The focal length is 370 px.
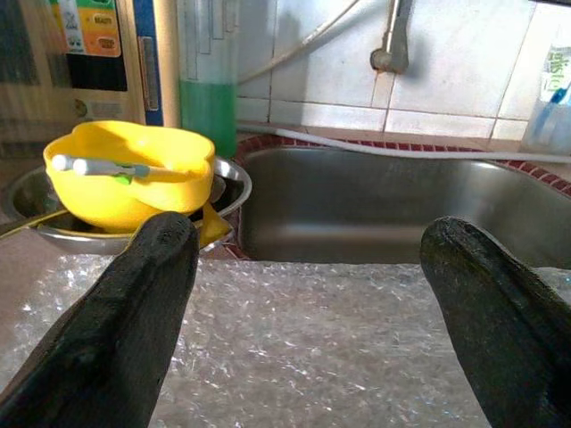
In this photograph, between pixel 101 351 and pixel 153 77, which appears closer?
pixel 101 351

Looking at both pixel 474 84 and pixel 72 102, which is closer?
pixel 72 102

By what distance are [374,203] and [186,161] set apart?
1.119ft

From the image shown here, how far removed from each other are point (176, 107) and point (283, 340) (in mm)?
297

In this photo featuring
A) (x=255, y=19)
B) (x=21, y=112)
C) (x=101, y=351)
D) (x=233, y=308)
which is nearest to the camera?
(x=101, y=351)

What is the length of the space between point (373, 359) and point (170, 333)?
0.100 m

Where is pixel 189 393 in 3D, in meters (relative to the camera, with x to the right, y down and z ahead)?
(-0.037, 0.067, 0.133)

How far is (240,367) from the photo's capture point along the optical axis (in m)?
0.144

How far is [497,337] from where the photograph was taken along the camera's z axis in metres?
0.070

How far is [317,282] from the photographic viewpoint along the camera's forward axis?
0.193m

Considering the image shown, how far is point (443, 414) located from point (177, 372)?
0.336 feet

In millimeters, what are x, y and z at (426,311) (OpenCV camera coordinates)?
(69, 49, 179)

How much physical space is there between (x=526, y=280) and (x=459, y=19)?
0.579 m

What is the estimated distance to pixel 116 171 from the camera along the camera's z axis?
167 millimetres

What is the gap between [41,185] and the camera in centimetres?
25.0

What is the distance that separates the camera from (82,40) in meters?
0.337

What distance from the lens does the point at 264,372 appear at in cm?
14.3

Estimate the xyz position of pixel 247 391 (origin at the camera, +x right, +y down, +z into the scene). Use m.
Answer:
(-0.016, 0.067, 0.136)

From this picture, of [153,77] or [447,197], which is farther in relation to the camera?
[447,197]

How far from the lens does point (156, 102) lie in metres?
0.369

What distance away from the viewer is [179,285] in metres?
0.086

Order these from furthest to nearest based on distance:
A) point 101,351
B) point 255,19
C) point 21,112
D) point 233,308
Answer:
point 255,19, point 21,112, point 233,308, point 101,351

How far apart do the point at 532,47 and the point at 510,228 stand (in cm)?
28.9
